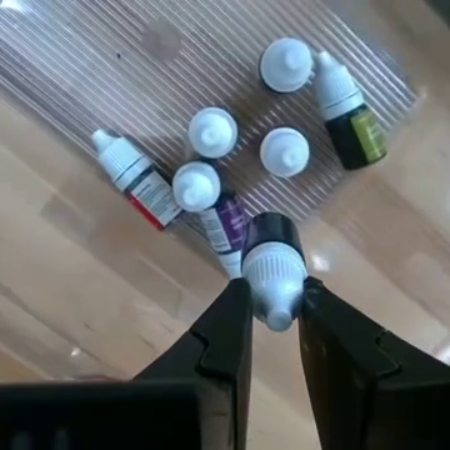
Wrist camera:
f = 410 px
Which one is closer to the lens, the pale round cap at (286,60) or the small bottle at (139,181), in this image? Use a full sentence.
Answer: Checking the pale round cap at (286,60) against the small bottle at (139,181), the one with less depth is the pale round cap.
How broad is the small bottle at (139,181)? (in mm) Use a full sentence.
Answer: The physical width of the small bottle at (139,181) comes out to 17 mm.
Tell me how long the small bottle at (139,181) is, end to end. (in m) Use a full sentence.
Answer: Lengthwise, the small bottle at (139,181) comes in at around 0.050 m.
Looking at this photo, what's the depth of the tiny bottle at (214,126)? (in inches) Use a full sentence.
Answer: The estimated depth of the tiny bottle at (214,126) from the camera is 5.7 in.
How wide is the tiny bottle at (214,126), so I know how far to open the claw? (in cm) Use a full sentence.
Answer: For the tiny bottle at (214,126), the width is 1.8 cm.
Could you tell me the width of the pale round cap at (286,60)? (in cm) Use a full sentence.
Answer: From the image, the width of the pale round cap at (286,60) is estimated at 1.8 cm.
